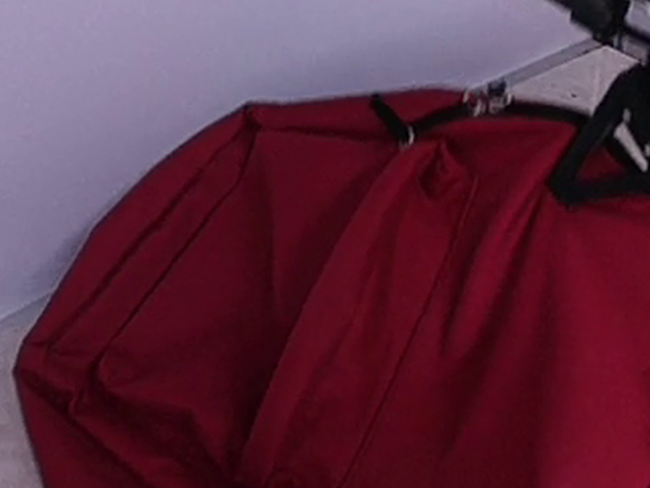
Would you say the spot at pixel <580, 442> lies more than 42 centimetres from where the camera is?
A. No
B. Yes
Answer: A.
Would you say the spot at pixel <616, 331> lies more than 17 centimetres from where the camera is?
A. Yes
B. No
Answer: A.
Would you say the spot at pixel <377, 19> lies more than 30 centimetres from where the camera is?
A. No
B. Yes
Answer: B.
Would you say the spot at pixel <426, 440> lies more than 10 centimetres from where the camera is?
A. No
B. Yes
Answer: B.
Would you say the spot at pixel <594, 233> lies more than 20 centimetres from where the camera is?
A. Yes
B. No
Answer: A.
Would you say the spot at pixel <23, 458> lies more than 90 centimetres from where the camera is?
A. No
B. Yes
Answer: A.
